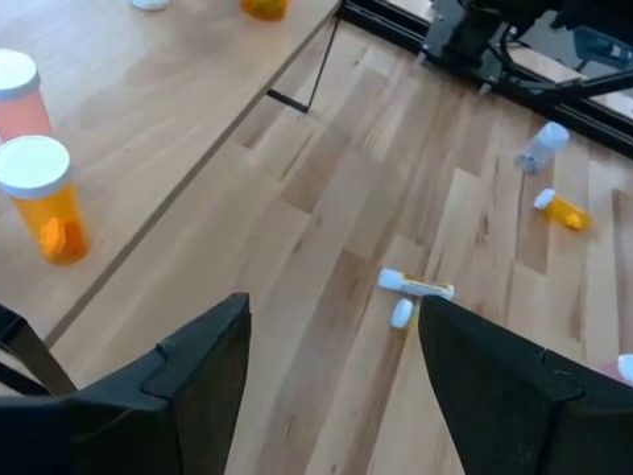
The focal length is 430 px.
is the pinkish bottle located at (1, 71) on the left or right of the robot's hand in this shot?
Answer: left
If we drive the gripper forward 4 cm, do the fingertips go past the point where they'd be even with the pinkish bottle?
Answer: No.
